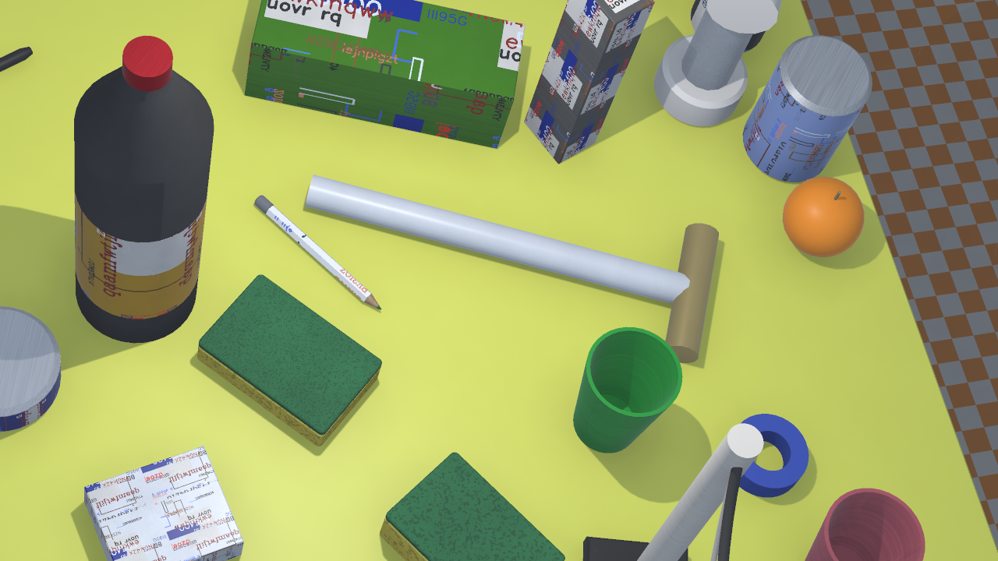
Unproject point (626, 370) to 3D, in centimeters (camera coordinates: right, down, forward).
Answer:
(9.4, 6.6, 148.8)

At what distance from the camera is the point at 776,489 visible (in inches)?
58.81

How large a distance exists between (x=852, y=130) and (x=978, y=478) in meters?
0.49

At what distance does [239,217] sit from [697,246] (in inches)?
13.85

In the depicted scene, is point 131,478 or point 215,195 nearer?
point 131,478

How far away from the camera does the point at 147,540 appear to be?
137.7cm

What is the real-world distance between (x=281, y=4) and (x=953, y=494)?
24.89 inches

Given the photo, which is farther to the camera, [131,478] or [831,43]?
[831,43]

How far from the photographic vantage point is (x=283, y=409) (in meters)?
1.45

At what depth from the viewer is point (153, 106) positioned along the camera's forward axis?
124.0cm

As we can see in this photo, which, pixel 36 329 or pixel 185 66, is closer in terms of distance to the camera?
pixel 36 329

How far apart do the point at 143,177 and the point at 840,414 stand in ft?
1.92

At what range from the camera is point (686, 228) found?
1.58 metres

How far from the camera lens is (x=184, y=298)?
1448 mm

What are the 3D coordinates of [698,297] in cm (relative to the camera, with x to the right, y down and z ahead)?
(15.2, 1.3, 154.5)

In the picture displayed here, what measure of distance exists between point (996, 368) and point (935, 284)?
13.0 cm

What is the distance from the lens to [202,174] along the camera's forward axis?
130.5 centimetres

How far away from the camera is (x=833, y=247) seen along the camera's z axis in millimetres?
1576

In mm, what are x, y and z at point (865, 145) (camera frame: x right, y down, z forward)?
(477, -176, 2636)

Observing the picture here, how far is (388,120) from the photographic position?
158.9 cm

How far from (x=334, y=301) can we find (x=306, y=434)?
0.11m
